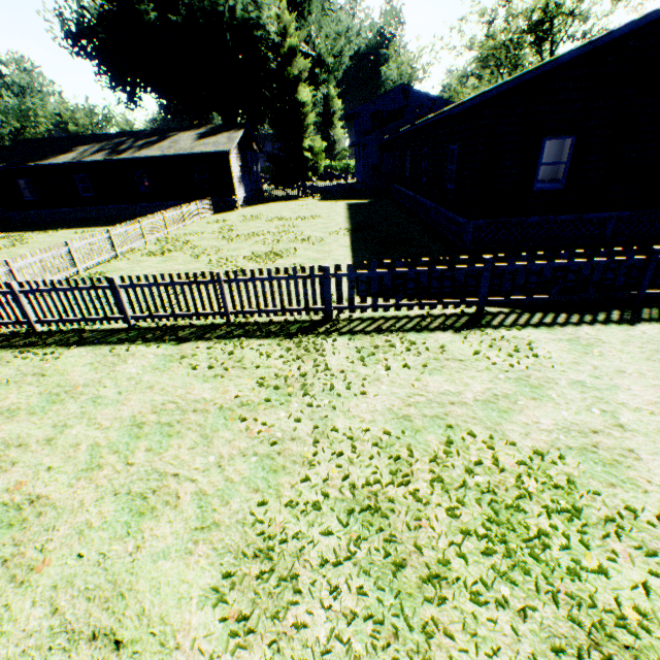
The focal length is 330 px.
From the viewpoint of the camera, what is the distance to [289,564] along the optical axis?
3152 millimetres

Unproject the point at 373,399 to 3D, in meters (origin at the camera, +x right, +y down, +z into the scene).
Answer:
(0.69, 1.10, 5.21)

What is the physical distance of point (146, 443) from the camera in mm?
4668

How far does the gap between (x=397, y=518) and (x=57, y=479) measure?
427 cm

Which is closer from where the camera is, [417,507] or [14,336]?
[417,507]

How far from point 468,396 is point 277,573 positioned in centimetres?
357

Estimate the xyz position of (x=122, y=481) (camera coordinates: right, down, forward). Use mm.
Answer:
(-2602, 1892, 4133)

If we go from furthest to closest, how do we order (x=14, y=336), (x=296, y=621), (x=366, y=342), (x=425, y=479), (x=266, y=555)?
(x=14, y=336) → (x=366, y=342) → (x=425, y=479) → (x=266, y=555) → (x=296, y=621)

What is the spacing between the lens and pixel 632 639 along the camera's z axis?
2525mm

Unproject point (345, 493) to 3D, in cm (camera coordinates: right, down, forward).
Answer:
(18, 187, 378)

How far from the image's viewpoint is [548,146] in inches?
917

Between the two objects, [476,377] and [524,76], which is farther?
[524,76]

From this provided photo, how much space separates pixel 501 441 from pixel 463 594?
1.99 m

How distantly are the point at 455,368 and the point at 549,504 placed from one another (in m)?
2.58

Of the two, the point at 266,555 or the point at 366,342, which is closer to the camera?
the point at 266,555

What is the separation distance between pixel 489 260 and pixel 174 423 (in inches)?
270

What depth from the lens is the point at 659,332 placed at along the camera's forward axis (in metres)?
6.43

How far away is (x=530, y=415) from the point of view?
4.69 meters

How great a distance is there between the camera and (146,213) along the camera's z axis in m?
28.4

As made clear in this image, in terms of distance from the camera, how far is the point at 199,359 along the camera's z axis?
261 inches

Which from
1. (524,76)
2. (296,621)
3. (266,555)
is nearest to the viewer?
(296,621)

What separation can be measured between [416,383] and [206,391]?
3.57 meters

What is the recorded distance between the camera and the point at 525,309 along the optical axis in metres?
7.70
